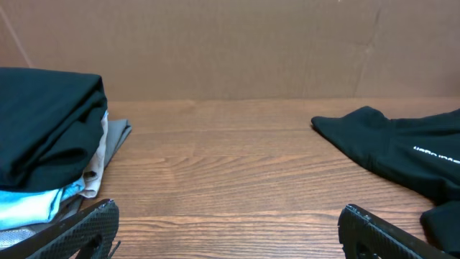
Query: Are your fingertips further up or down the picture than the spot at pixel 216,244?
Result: Up.
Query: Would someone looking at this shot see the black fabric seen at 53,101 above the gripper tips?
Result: Yes.
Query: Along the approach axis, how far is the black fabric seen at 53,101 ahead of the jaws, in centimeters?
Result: About 22.7 centimeters.
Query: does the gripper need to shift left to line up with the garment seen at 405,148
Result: No.
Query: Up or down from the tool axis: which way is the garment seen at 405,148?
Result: Down.
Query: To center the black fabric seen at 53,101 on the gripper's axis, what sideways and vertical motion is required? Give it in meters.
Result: Left: 0.241 meters and down: 0.030 meters.
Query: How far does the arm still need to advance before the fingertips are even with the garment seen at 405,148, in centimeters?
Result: About 27.2 centimeters.
